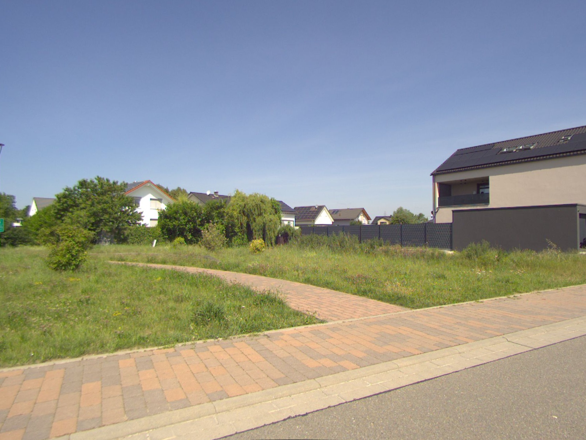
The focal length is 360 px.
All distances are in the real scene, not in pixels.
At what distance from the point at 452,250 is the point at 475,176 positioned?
27.1ft

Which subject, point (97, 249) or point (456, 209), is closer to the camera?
point (97, 249)

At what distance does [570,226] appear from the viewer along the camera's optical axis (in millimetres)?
23071

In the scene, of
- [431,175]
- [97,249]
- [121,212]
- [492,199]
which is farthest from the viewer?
[121,212]

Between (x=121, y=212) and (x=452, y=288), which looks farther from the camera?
(x=121, y=212)

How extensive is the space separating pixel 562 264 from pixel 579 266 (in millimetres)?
609

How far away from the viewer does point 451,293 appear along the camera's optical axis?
7.43 metres

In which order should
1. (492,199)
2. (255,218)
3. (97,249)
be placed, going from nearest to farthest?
(97,249)
(492,199)
(255,218)

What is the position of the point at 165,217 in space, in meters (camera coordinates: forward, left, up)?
(36.75, 12.98, 0.21)

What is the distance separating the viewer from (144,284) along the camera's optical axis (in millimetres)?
8729

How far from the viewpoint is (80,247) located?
37.8 feet

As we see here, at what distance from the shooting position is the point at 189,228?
39.0 metres

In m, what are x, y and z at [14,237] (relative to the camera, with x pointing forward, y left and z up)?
(29.64, 22.79, -1.37)

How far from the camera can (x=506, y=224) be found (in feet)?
85.7

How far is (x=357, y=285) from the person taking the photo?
8.06 m

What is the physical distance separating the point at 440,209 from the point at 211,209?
2346 cm

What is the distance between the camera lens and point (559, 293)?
788 centimetres

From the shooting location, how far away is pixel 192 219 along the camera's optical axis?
3837cm

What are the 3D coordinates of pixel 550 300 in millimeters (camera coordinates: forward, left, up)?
(7107, -5107, -1531)

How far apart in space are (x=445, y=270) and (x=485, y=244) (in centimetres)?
1820

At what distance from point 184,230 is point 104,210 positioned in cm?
778

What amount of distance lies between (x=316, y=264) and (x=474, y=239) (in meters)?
18.4

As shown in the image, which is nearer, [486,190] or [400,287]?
[400,287]
